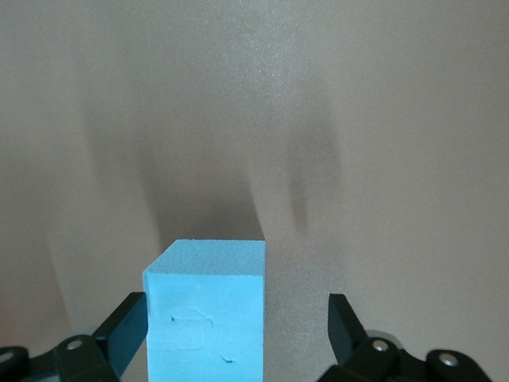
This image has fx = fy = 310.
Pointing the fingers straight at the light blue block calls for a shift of 0.015 m to the left and 0.019 m up.
